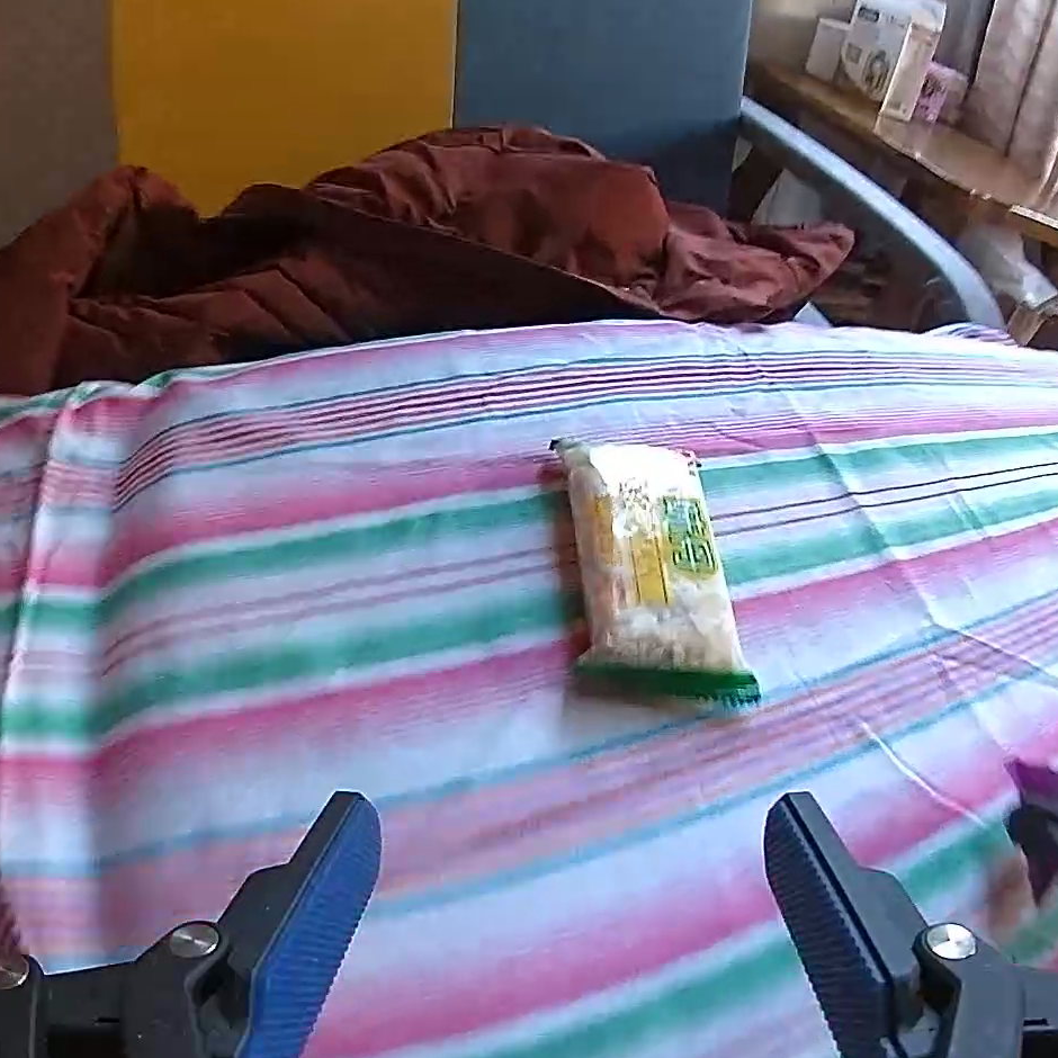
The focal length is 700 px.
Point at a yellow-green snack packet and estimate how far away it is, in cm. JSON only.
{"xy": [653, 573], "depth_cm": 22.7}
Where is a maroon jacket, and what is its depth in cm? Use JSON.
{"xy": [364, 247], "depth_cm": 35.0}
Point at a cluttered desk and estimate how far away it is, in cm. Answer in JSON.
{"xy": [926, 145], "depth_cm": 74.0}
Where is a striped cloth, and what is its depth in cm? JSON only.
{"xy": [364, 528], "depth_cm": 24.0}
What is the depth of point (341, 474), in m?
0.253
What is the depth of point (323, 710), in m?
0.201
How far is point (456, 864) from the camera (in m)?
0.183
